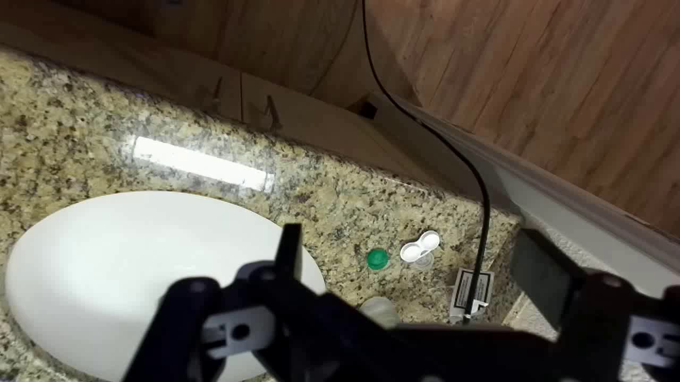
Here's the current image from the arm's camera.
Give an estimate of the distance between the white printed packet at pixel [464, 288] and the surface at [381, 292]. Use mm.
Somewhere around 143 mm.

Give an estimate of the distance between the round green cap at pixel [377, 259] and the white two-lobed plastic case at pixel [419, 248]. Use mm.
Somewhere around 69 mm.

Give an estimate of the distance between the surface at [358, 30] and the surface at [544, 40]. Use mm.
Somewhere around 721 mm.

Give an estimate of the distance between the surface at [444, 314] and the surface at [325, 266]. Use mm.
Somewhere around 255 mm.

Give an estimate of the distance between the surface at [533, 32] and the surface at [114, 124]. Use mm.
Somewhere around 1458 mm.

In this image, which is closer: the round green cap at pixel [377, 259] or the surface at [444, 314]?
The round green cap at pixel [377, 259].

